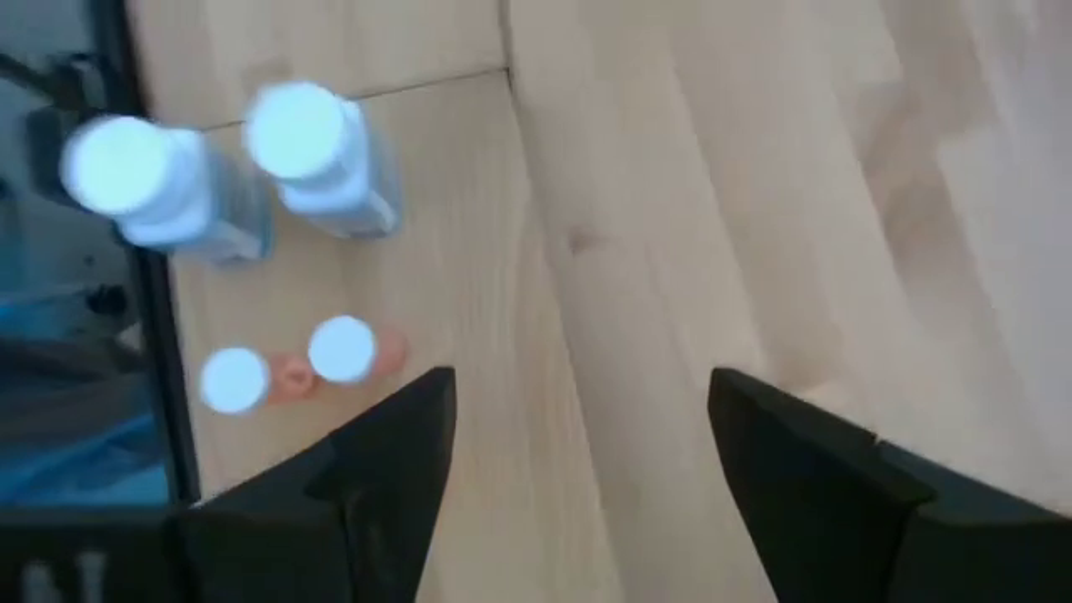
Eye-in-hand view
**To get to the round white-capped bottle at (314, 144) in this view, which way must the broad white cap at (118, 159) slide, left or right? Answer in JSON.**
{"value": "right"}

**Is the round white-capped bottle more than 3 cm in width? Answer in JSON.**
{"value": true}

